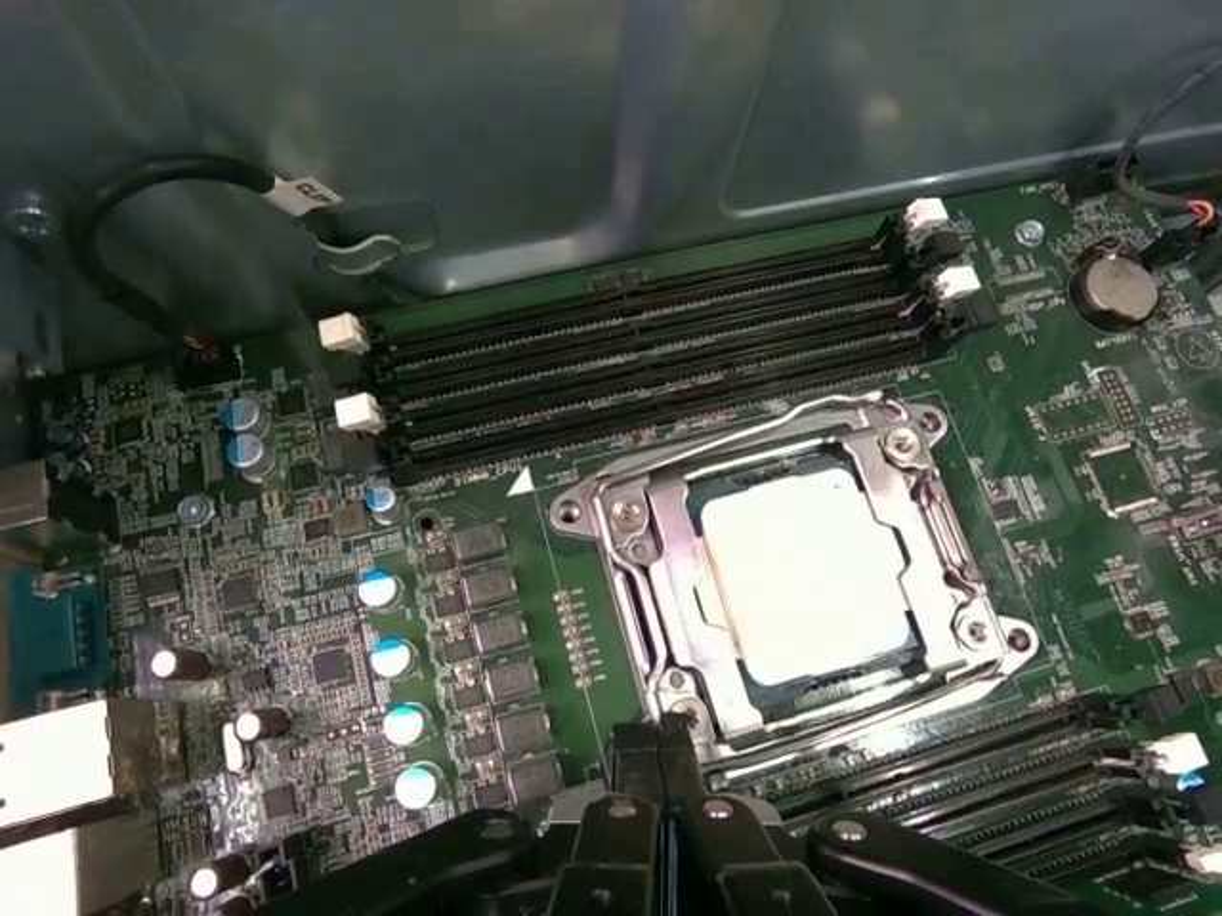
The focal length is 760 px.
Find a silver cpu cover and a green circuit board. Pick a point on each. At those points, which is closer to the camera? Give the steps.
Silver cpu cover: at (804, 605), depth ≈ 16.7 cm
Green circuit board: at (1079, 457), depth ≈ 19.3 cm
Compare the depths: 16.7 < 19.3
Answer: silver cpu cover
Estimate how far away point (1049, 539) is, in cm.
18.5
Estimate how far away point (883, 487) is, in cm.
17.9
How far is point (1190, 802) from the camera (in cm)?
15.3
